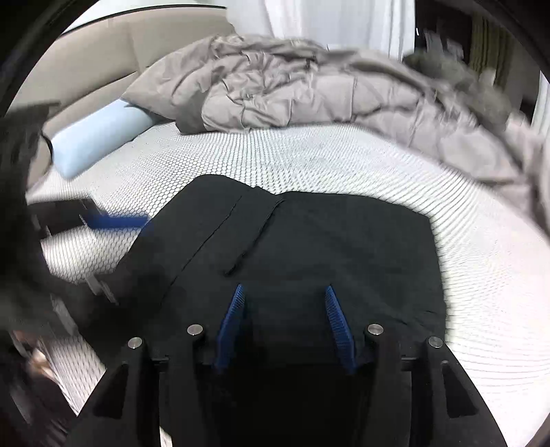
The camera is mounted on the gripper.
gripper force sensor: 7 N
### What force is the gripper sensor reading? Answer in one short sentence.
The gripper force sensor reads 7 N.

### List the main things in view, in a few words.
Dark cloth, crumpled grey duvet, white mattress, light blue item, gripper

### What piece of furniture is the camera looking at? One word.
Bed

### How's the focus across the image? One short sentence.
The middle is fairly sharp, but the left and right edges are blurred.

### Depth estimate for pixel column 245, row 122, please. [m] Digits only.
0.486

